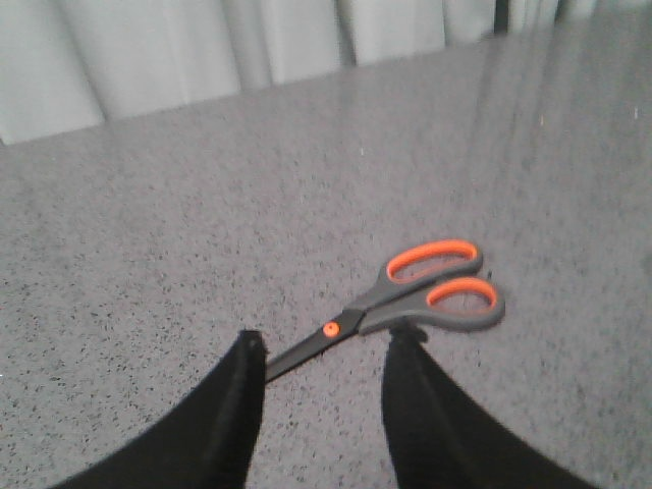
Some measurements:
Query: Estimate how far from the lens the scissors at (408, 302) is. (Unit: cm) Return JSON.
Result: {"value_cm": 32.4}
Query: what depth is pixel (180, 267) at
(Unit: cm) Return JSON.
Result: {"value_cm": 37.3}
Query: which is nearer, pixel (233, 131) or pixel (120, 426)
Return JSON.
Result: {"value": "pixel (120, 426)"}
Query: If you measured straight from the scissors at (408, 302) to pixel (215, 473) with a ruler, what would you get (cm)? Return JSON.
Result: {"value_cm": 26.9}
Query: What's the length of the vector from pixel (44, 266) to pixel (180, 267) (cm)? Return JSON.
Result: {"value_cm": 10.7}
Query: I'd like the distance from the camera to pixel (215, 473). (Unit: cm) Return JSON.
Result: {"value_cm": 6.4}
